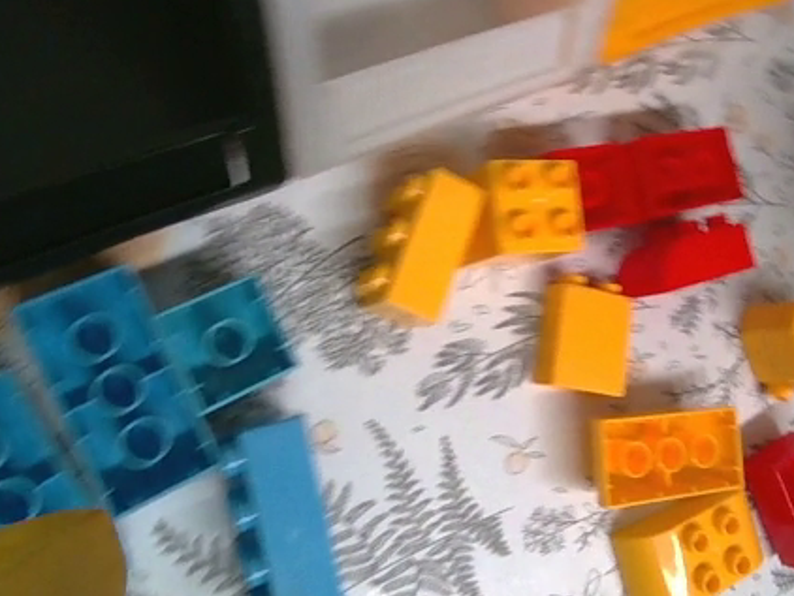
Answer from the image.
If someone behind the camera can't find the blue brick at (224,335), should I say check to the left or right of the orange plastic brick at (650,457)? Left.
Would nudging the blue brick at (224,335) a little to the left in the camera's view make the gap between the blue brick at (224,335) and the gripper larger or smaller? Larger.
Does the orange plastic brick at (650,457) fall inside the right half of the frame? Yes.
